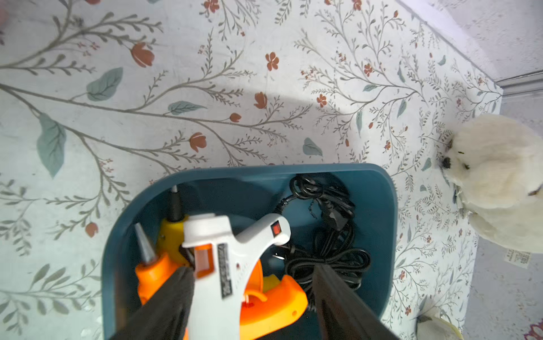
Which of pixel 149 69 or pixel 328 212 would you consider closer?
pixel 149 69

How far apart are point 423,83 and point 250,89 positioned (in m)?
0.29

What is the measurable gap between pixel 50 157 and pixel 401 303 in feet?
1.59

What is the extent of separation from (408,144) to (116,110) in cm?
36.7

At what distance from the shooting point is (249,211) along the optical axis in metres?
0.19

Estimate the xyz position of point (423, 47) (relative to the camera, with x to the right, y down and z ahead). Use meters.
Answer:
(0.248, -0.169, 0.284)

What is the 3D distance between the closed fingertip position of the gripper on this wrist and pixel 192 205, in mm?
96

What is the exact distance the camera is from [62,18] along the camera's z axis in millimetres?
126

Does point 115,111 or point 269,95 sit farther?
point 269,95

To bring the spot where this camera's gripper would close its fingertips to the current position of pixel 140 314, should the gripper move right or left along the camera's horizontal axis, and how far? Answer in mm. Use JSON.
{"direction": "left", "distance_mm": 37}

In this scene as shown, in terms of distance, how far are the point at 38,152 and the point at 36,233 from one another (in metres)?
0.05

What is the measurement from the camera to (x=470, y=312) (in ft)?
1.59

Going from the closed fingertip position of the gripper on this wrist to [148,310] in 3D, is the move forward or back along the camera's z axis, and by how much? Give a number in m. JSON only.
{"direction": "back", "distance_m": 0.035}

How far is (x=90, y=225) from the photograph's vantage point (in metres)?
0.14

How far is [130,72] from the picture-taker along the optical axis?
144 millimetres

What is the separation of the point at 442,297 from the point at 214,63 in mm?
561

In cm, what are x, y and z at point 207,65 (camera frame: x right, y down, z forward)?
(-4.4, -8.4, 16.4)

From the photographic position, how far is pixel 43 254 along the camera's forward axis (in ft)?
0.44

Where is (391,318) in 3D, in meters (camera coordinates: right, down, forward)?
(0.222, 0.232, 0.314)

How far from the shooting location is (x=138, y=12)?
0.14 meters

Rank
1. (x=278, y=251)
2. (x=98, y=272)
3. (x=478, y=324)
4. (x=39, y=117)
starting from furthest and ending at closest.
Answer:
(x=478, y=324) > (x=278, y=251) > (x=98, y=272) > (x=39, y=117)

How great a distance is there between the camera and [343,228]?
21.7 centimetres

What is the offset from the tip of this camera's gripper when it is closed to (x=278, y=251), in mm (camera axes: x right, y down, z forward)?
(21, 31, 105)

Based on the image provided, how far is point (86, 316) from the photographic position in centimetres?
14.6

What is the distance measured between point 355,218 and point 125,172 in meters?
0.23

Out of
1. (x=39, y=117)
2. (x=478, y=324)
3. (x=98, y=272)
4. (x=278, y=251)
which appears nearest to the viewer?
(x=39, y=117)
